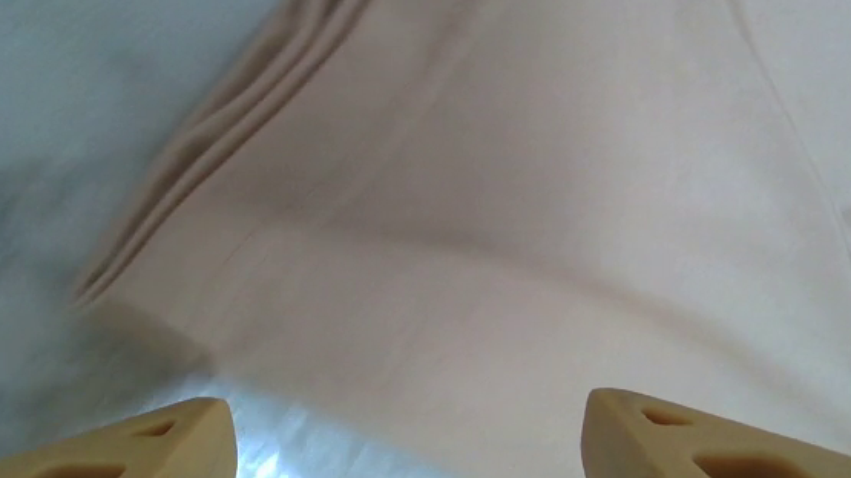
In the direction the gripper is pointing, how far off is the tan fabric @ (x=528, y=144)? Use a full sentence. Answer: Ignoring sideways offset, the tan fabric @ (x=528, y=144) is ahead of the fingertips along the tool axis by 4.9 centimeters.
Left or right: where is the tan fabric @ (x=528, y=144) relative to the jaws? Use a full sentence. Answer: With the gripper as reference, the tan fabric @ (x=528, y=144) sits to the right.
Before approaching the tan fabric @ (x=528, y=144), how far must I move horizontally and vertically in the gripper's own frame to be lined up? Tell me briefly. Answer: Go 2.6 centimeters to the right and 2.7 centimeters up.
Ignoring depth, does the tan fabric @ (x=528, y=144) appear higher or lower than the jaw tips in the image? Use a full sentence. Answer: In the image, the tan fabric @ (x=528, y=144) appears higher than the jaw tips.
